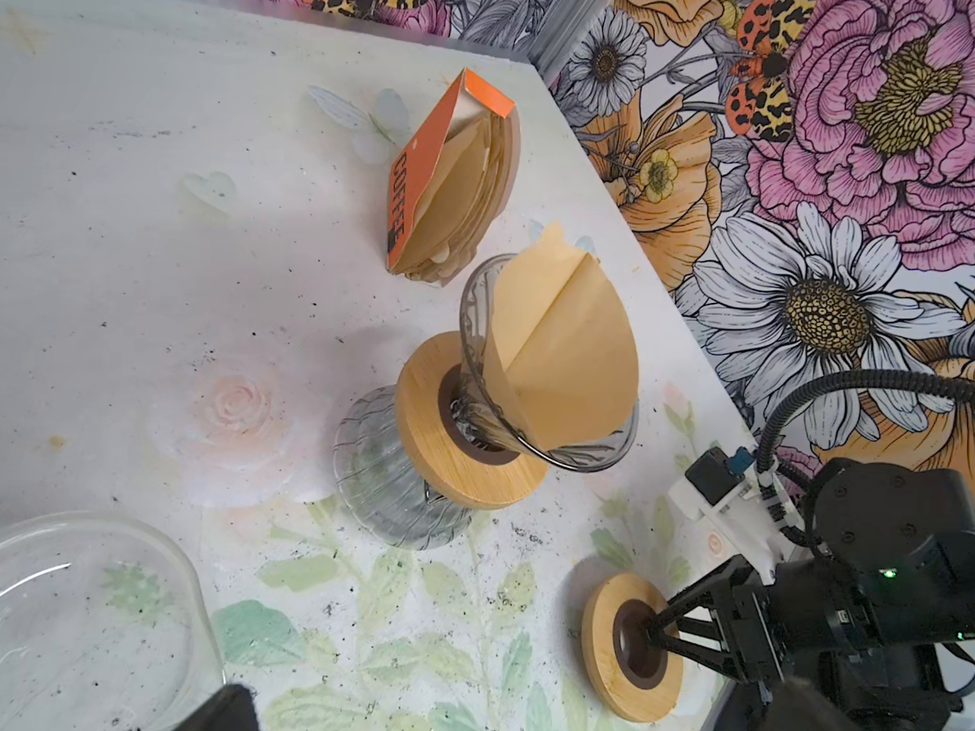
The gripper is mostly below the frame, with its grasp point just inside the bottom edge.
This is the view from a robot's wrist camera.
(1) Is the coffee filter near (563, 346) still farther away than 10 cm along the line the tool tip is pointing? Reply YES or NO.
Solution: YES.
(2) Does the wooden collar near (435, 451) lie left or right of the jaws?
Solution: Left.
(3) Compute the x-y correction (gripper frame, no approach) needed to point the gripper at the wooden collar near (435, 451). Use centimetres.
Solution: Left 3.9 cm, then down 5.0 cm.
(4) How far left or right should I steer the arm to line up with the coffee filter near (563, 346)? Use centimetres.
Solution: Right 2.9 cm.
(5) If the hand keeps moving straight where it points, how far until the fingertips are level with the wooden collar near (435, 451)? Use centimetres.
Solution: 17.6 cm.
